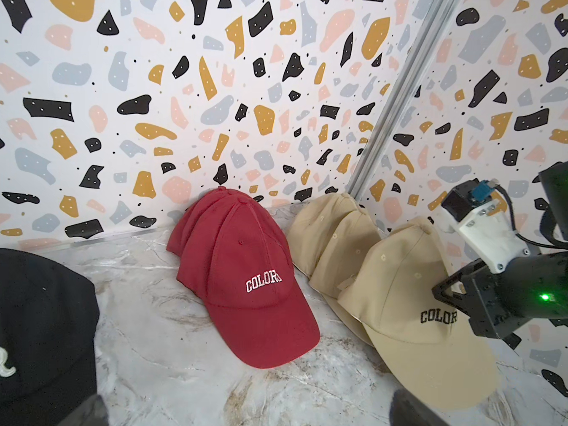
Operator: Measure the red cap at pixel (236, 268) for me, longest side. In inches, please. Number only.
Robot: 9.5
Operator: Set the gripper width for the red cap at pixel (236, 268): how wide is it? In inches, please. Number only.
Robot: 6.4
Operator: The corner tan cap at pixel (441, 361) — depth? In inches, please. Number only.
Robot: 14.9
